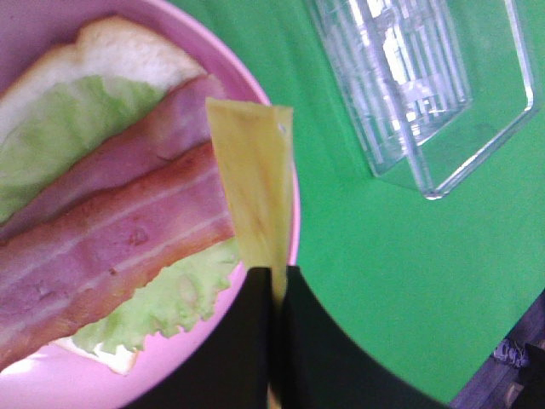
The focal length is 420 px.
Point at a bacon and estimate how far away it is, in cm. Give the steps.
Pixel: (71, 268)
Edges: (78, 205), (127, 298)
Span in the image = sqrt((127 - 78)**2 + (298 - 205)**2) = 105 px
Actual span ~ 4.3 cm
Depth = focal length * actual span / span in the image = 420 * 4.3 / 105 = 17.2 cm
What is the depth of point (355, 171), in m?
0.280
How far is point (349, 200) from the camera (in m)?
0.280
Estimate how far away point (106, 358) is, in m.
0.175
